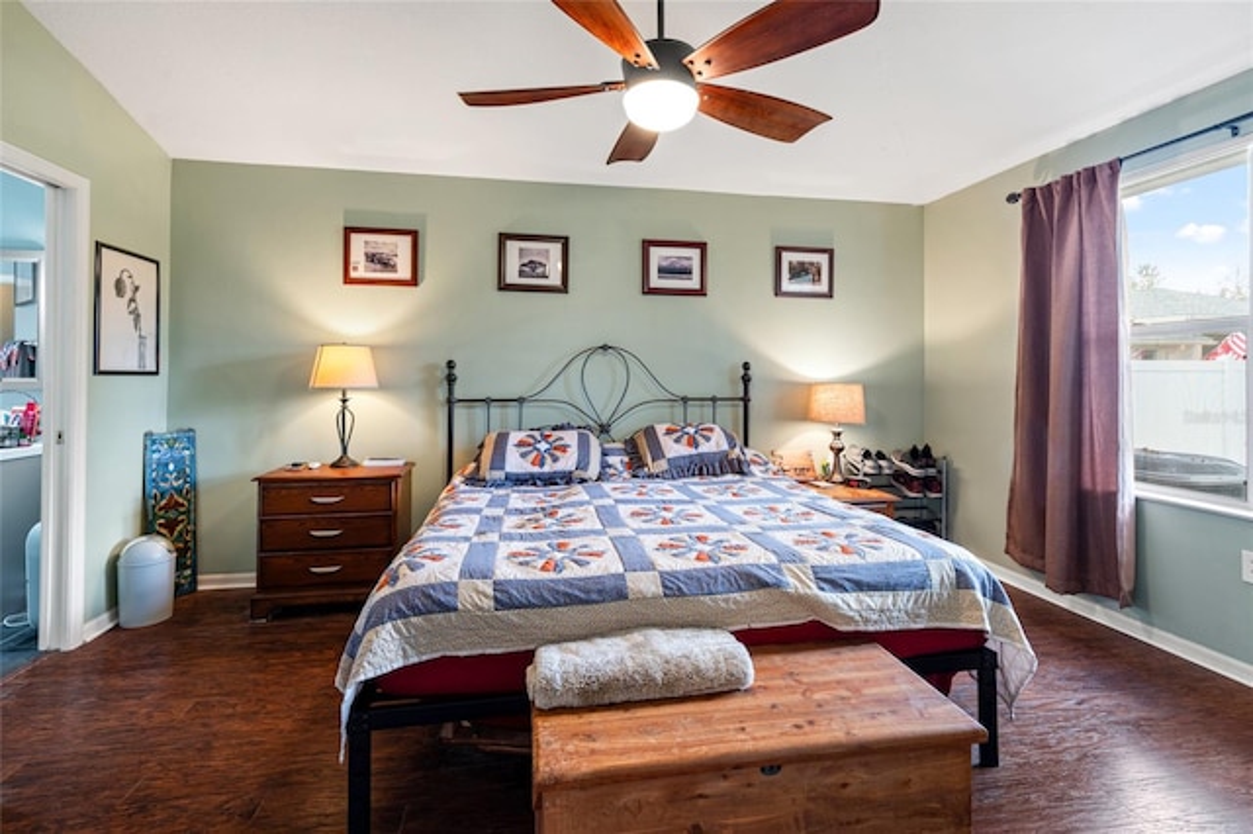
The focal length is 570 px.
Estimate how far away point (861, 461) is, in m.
3.80
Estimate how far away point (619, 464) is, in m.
3.25
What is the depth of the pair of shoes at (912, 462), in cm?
389.5
